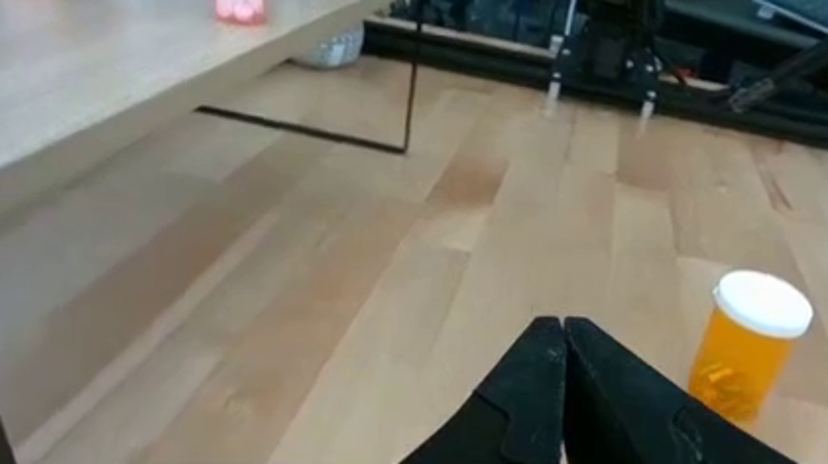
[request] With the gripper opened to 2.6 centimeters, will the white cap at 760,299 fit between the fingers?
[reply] nope
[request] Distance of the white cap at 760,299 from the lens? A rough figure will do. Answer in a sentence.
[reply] The camera sees the white cap at 760,299 at a depth of 32 centimeters.
